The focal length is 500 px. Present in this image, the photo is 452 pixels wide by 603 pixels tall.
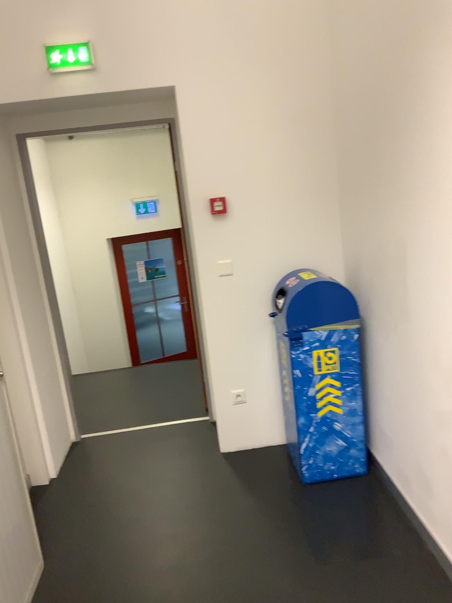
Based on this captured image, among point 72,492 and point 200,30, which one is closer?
point 200,30

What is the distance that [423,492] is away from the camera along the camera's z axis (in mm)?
2125

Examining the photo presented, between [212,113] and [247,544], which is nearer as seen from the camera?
[247,544]

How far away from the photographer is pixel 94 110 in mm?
2881

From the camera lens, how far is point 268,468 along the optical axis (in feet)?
9.30

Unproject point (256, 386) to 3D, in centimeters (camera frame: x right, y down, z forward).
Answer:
(19, 54, 298)

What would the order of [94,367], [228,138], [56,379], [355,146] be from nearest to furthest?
1. [355,146]
2. [228,138]
3. [56,379]
4. [94,367]

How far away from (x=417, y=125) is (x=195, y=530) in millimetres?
2016

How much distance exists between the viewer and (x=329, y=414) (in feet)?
8.44

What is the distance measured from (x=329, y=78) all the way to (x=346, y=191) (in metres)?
0.59

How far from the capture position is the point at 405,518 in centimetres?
231

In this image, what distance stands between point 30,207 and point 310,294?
177 cm

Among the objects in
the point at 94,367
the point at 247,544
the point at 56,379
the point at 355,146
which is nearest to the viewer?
the point at 247,544

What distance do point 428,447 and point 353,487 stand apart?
28.4 inches

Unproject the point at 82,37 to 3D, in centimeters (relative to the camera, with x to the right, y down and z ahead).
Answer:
(-71, -129, 251)

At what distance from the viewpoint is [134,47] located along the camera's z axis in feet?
8.32

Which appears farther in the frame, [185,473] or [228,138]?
[185,473]

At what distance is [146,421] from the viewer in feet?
11.7

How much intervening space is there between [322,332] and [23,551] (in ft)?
5.37

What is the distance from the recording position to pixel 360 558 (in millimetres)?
2109

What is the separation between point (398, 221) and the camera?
2.08m

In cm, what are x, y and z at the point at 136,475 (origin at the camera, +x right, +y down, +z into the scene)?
(-51, 104, 289)

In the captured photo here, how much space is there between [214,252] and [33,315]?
1.11 m
